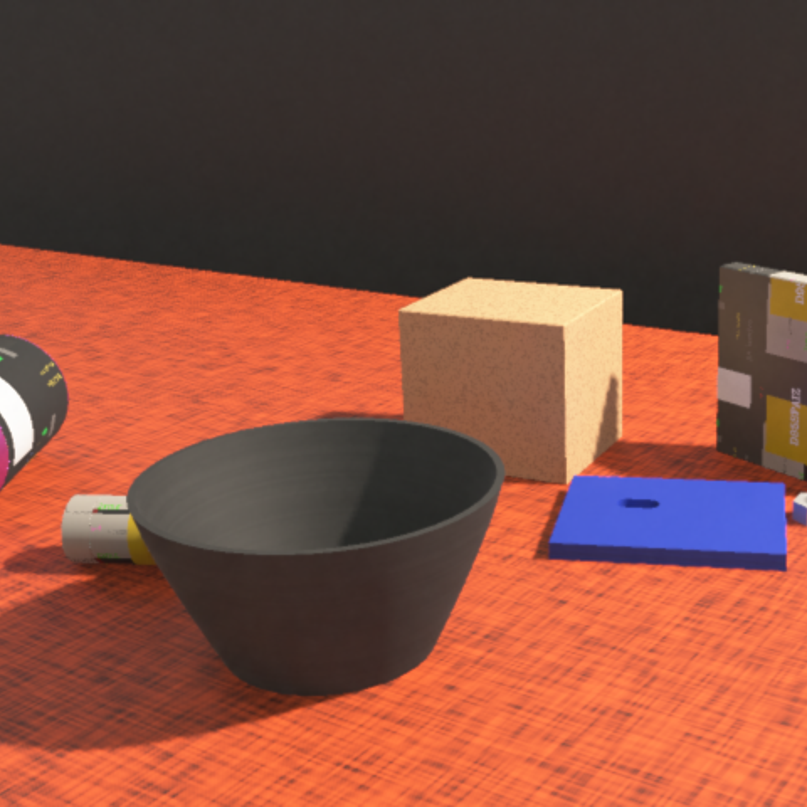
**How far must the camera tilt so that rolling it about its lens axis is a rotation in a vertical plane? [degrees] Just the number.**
18

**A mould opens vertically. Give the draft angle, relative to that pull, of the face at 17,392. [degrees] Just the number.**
32

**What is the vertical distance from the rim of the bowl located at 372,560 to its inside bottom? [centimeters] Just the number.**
6.9

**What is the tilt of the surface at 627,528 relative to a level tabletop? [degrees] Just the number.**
0

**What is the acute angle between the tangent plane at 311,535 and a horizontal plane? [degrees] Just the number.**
66

